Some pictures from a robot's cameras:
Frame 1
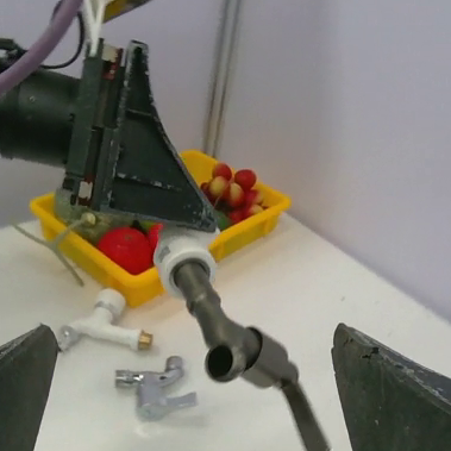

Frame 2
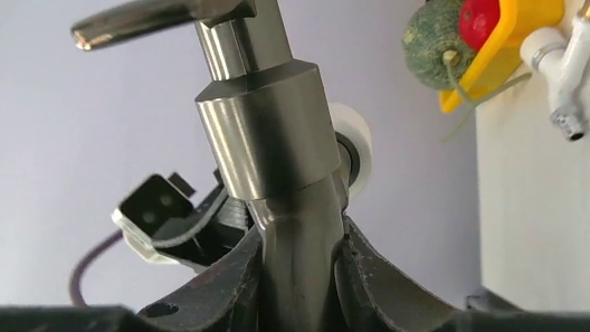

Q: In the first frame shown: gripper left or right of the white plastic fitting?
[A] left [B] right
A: B
